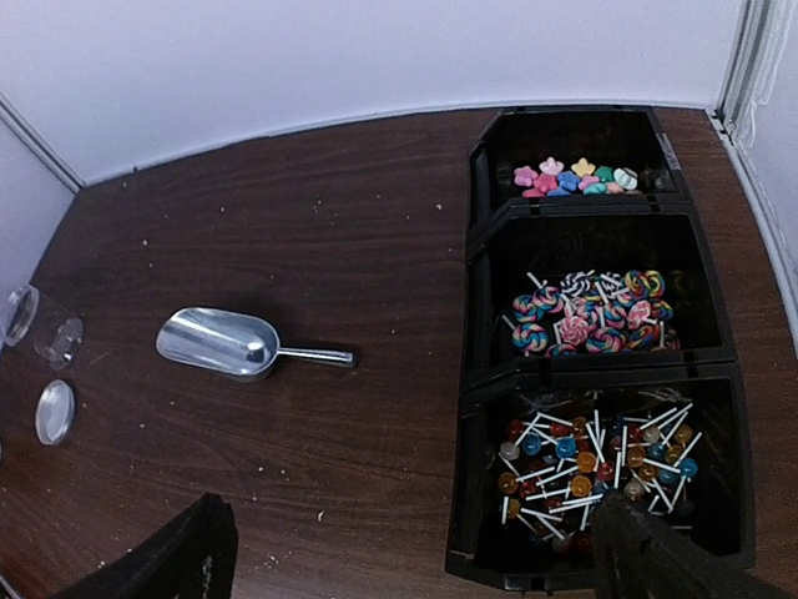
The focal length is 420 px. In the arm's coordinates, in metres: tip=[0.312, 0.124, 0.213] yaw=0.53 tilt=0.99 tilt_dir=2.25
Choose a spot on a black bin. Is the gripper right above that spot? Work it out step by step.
Black bin: pixel (489, 552)
Spot straight below the gripper: (474, 528)
Offset right in the image ~ 0.008 m
Offset up in the image ~ -0.016 m
Image right, in the arm's axes = (cos(yaw), sin(yaw)) = (cos(0.53), sin(0.53)) = (0.863, 0.506)
Image up, in the arm's axes = (-sin(yaw), cos(yaw)) = (-0.506, 0.863)
Move = offset right * image right + offset up * image up = 0.008 * (0.863, 0.506) + (-0.016) * (-0.506, 0.863) = (0.015, -0.010) m
Target = tip + move = (0.312, 0.124) + (0.015, -0.010) = (0.327, 0.114) m
Distance to move = sqrt(0.015**2 + (-0.010)**2) = 0.018 m
Lined up (within 0.02 m)? 0.018 < 0.02, so yes
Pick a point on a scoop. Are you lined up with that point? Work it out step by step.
Scoop: pixel (233, 343)
Spot straight below the gripper: (474, 528)
Offset right in the image ~ -0.189 m
Offset up in the image ~ 0.144 m
Image right, in the arm's axes = (cos(yaw), sin(yaw)) = (cos(0.53), sin(0.53)) = (0.863, 0.506)
Image up, in the arm's axes = (-sin(yaw), cos(yaw)) = (-0.506, 0.863)
Move = offset right * image right + offset up * image up = -0.189 * (0.863, 0.506) + 0.144 * (-0.506, 0.863) = (-0.236, 0.029) m
Target = tip + move = (0.312, 0.124) + (-0.236, 0.029) = (0.076, 0.153) m
Distance to move = sqrt((-0.236)**2 + 0.029**2) = 0.238 m
Lined up (within 0.02 m)? 0.238 >= 0.02, so no
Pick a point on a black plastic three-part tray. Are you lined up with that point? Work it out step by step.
Black plastic three-part tray: pixel (557, 236)
Spot straight below the gripper: (474, 528)
Offset right in the image ~ 0.079 m
Offset up in the image ~ 0.191 m
Image right, in the arm's axes = (cos(yaw), sin(yaw)) = (cos(0.53), sin(0.53)) = (0.863, 0.506)
Image up, in the arm's axes = (-sin(yaw), cos(yaw)) = (-0.506, 0.863)
Move = offset right * image right + offset up * image up = 0.079 * (0.863, 0.506) + 0.191 * (-0.506, 0.863) = (-0.028, 0.205) m
Target = tip + move = (0.312, 0.124) + (-0.028, 0.205) = (0.284, 0.329) m
Distance to move = sqrt((-0.028)**2 + 0.205**2) = 0.207 m
Lined up (within 0.02 m)? 0.207 >= 0.02, so no
